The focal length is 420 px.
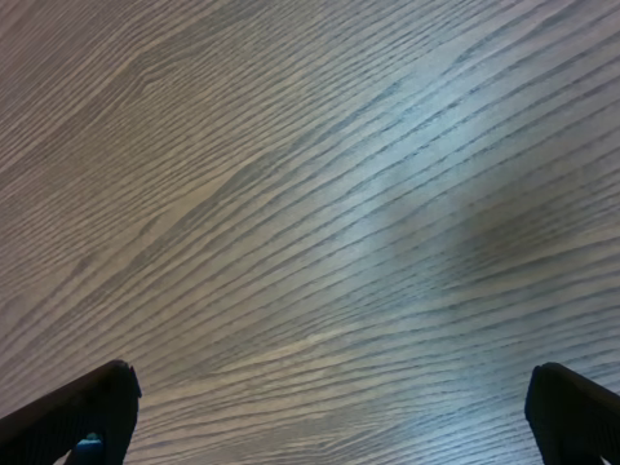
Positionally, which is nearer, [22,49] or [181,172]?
[181,172]

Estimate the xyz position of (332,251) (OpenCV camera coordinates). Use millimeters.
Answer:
(15, 12, 265)

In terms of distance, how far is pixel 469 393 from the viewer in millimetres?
249

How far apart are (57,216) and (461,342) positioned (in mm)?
316

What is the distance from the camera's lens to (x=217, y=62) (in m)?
0.27

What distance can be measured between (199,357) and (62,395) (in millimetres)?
251

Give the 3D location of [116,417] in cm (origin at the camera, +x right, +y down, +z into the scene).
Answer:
(-4.0, 3.9, 8.9)

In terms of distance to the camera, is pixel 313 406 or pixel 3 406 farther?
pixel 3 406

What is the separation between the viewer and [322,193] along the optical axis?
262 millimetres

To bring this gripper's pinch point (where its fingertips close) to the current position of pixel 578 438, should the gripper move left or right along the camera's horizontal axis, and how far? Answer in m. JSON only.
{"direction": "right", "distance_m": 0.046}

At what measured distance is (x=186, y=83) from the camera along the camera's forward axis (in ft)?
0.93

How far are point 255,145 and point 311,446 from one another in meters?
0.21

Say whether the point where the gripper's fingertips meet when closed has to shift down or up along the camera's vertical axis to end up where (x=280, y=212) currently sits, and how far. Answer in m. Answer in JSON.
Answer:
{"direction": "up", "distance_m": 0.047}

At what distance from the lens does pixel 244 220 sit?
0.931 feet

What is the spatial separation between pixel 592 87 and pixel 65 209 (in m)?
0.36

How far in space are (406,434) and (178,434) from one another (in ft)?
0.59

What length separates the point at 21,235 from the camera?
0.36 m

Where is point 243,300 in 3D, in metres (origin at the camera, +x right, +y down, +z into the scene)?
(-0.046, 0.047, 0.294)

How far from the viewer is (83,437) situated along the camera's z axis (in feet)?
0.26

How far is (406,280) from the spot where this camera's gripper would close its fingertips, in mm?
166

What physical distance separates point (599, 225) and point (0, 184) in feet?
1.43

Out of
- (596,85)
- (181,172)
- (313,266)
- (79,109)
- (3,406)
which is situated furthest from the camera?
(3,406)

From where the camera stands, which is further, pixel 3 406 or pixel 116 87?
pixel 3 406

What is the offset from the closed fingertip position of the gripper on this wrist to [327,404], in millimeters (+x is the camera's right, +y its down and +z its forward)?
(7, 83, 190)

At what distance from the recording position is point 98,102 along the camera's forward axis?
1.016ft

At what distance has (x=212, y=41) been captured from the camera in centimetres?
27.1

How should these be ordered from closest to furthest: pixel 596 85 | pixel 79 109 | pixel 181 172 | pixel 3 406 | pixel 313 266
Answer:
pixel 596 85 → pixel 313 266 → pixel 181 172 → pixel 79 109 → pixel 3 406
